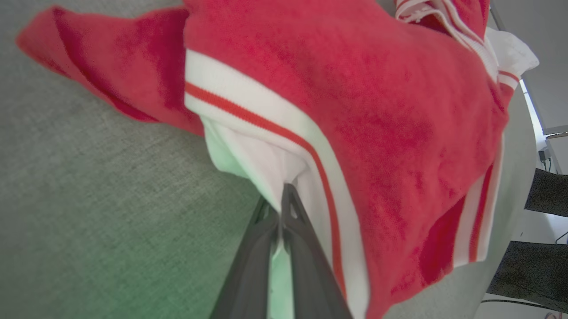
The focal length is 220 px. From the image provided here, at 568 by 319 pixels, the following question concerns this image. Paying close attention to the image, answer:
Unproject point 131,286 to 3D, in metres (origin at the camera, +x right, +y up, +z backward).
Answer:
(-0.070, -0.062, -0.098)

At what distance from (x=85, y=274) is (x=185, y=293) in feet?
0.145

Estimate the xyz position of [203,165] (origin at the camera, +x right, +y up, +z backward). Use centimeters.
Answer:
(-4.2, -0.6, -11.7)

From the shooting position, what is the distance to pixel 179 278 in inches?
4.16

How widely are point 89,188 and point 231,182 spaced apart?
65 millimetres

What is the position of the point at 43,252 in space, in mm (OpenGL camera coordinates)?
(-102, -43, -88)

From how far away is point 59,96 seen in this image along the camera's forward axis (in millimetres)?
96

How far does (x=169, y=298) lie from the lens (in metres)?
0.103

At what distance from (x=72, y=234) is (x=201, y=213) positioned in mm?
55

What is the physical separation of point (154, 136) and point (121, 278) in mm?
68

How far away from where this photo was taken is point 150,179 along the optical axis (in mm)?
107

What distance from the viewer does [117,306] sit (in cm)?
9.5

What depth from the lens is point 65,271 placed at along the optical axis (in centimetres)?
9.0

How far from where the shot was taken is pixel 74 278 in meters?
0.091

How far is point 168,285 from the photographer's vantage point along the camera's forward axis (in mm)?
104

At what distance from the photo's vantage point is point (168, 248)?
0.347 feet

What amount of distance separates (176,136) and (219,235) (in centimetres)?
5.7
